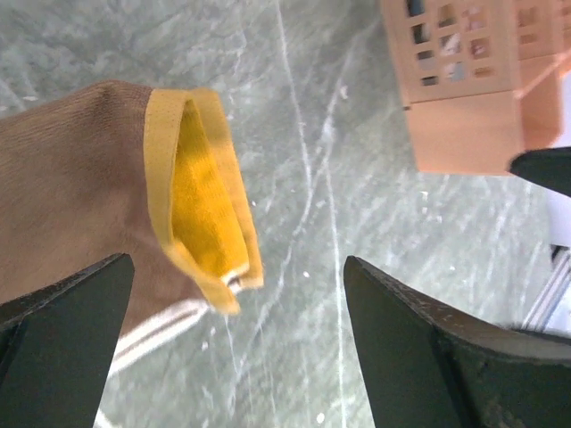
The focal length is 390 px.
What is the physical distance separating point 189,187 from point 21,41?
0.327ft

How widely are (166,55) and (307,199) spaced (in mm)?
137

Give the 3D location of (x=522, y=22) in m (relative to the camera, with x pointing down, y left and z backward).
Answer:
(-0.149, -0.184, -0.315)

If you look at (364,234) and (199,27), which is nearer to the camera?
(199,27)

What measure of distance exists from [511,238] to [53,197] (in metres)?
0.549

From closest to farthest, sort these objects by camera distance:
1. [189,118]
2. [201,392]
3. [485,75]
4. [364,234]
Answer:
[189,118], [201,392], [485,75], [364,234]

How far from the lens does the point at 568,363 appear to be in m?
0.049

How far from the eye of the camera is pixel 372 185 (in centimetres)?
33.1

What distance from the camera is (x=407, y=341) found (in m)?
0.097

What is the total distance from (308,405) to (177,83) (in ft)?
0.862

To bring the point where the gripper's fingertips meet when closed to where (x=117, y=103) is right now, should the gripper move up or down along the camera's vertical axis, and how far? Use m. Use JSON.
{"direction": "up", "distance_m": 0.069}

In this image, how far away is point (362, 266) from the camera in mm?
136

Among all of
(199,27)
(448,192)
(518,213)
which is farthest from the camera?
(518,213)

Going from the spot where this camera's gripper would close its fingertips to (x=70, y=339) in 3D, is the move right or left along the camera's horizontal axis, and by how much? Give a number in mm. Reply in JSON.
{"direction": "left", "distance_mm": 39}

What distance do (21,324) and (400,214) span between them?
32.9 centimetres

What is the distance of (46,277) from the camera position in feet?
0.561

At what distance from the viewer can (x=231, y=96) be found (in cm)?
23.3

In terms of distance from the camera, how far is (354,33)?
0.973 ft

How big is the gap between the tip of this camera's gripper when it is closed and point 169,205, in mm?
39

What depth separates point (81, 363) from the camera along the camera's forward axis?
0.347ft

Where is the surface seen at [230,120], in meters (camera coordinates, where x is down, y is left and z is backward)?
(-0.057, 0.034, -0.235)

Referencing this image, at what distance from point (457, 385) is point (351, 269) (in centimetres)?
7.7

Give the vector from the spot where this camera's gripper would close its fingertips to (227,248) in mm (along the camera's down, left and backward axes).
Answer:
(1, 14, -73)

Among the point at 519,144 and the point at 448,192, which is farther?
the point at 448,192

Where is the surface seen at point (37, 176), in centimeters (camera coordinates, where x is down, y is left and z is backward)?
(-1.7, 11.1, -16.2)

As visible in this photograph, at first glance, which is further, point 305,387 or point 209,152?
point 305,387

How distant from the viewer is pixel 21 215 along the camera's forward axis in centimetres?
16.0
